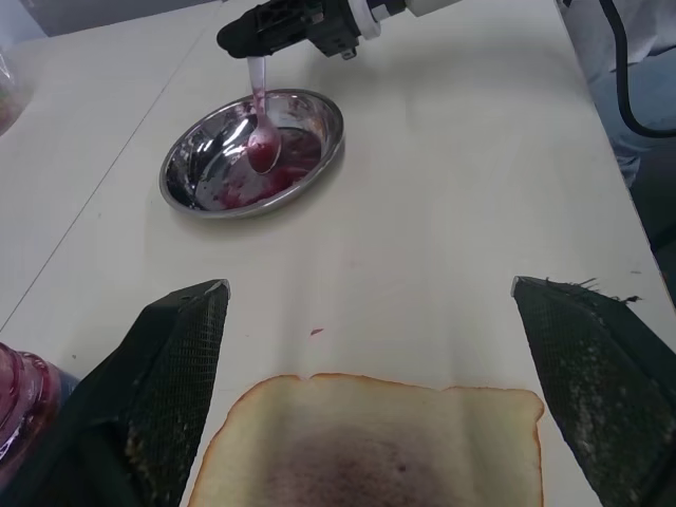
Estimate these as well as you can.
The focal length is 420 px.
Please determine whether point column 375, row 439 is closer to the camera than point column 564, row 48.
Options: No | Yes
Yes

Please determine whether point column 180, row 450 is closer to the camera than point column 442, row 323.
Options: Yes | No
Yes

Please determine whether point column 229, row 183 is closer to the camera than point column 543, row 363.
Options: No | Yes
No

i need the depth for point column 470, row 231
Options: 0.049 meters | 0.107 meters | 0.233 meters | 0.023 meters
0.233 meters

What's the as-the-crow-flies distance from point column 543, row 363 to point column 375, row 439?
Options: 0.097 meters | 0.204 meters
0.097 meters

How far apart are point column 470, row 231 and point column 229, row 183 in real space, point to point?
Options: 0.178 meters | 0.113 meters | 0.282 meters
0.178 meters

